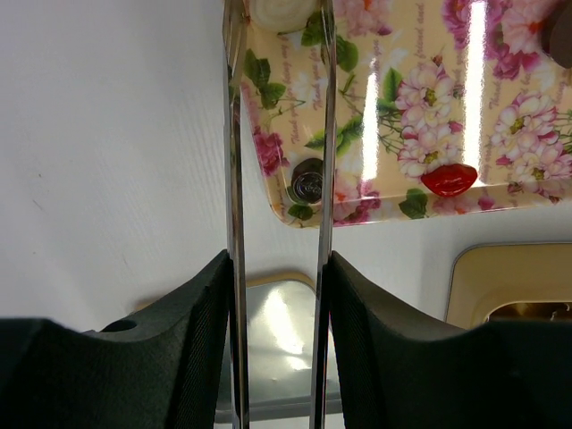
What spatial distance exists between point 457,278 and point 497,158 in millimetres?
93

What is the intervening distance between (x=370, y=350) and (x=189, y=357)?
0.04 meters

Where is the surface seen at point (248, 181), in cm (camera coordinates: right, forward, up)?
(-2.7, 24.8, 2.4)

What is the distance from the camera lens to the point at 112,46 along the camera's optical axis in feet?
0.69

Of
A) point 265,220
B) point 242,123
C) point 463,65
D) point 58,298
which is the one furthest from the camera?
point 58,298

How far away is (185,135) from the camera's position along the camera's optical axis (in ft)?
0.77

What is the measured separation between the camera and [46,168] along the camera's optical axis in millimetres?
262

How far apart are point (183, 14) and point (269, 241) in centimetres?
16.1

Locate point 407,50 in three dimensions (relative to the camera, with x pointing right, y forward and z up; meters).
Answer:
(0.067, 0.192, 0.092)

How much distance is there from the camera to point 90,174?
260 mm

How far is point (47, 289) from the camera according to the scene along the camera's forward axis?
0.33 metres

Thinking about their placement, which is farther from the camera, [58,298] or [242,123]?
[58,298]

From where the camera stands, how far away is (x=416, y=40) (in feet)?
0.62

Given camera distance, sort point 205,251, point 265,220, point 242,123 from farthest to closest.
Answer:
1. point 205,251
2. point 265,220
3. point 242,123

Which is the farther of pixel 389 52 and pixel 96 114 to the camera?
pixel 96 114

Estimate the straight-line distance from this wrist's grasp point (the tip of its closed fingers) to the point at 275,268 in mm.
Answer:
140

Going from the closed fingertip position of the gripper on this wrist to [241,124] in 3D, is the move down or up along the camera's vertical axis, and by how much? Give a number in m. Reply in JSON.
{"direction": "up", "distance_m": 0.077}

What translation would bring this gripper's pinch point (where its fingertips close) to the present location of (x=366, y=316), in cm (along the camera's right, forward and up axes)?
(2.2, -6.9, -0.5)

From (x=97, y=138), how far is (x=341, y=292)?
0.22 m

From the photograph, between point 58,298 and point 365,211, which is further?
point 58,298

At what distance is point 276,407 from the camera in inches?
15.17

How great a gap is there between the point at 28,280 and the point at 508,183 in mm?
411

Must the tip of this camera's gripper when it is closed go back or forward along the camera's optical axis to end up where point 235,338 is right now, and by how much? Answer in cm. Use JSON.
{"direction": "back", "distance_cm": 3.3}

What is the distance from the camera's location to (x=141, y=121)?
0.766 ft

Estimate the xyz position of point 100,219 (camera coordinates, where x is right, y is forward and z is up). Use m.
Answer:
(-0.150, 0.280, -0.002)

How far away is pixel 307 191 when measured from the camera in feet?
0.76

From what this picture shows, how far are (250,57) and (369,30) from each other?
0.221ft
